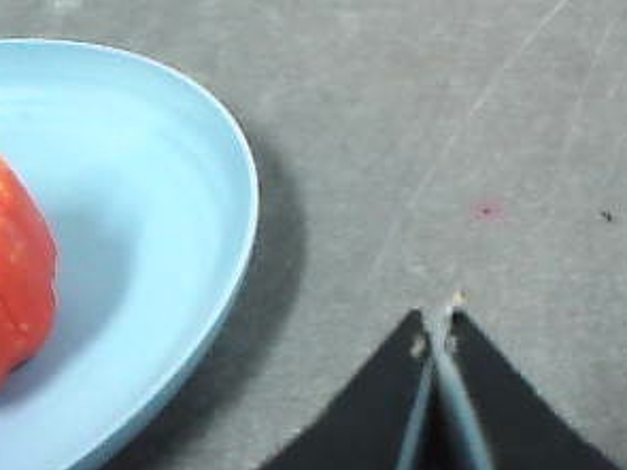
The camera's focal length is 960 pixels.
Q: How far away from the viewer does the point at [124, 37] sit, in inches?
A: Around 15.3 in.
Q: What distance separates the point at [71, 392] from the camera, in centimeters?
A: Around 26.4 cm.
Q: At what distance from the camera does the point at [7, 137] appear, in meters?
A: Around 0.343 m.
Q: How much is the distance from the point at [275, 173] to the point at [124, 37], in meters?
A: Around 0.110 m.
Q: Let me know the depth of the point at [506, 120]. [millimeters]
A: Around 323 mm.
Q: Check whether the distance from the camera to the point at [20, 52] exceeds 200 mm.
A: Yes.
